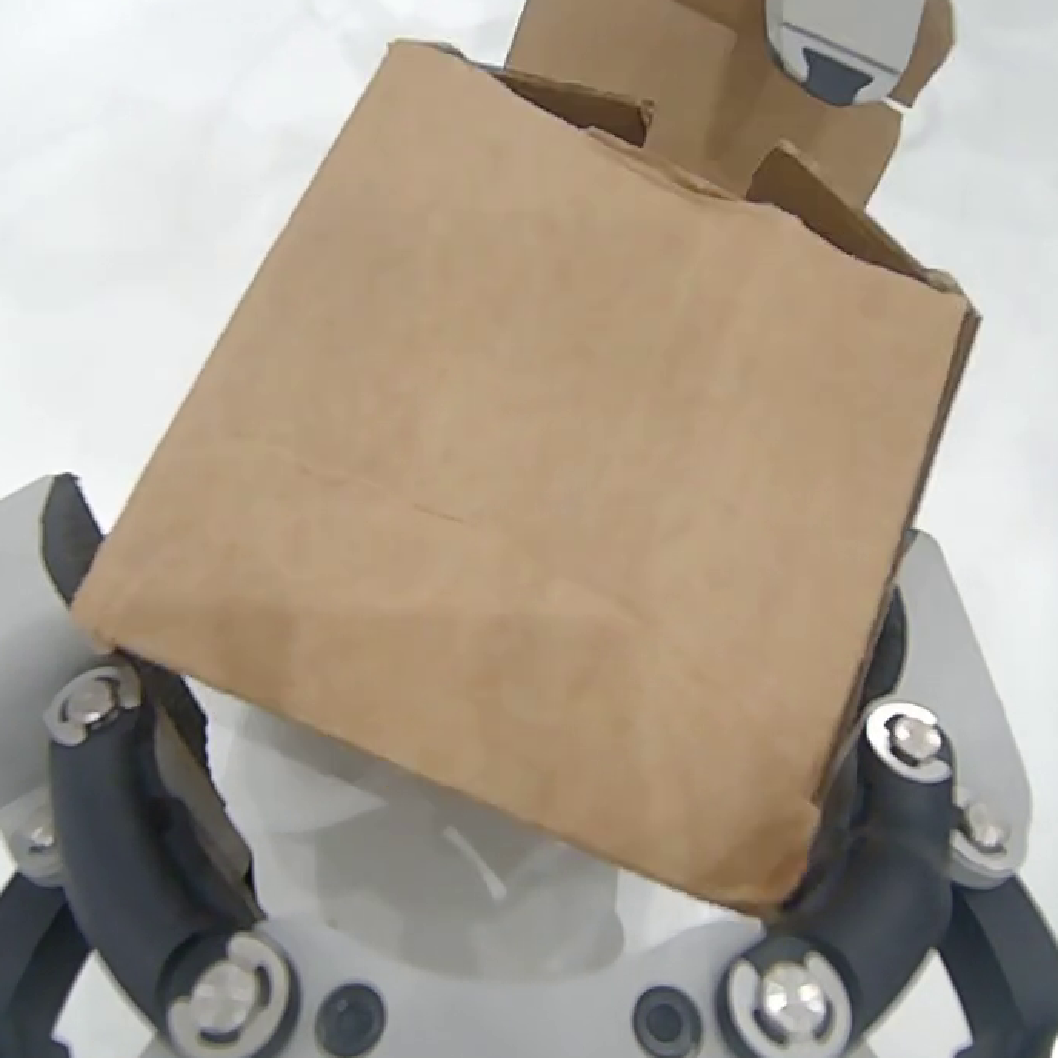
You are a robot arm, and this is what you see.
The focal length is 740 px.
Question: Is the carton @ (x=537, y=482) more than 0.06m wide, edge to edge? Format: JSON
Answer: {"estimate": true}

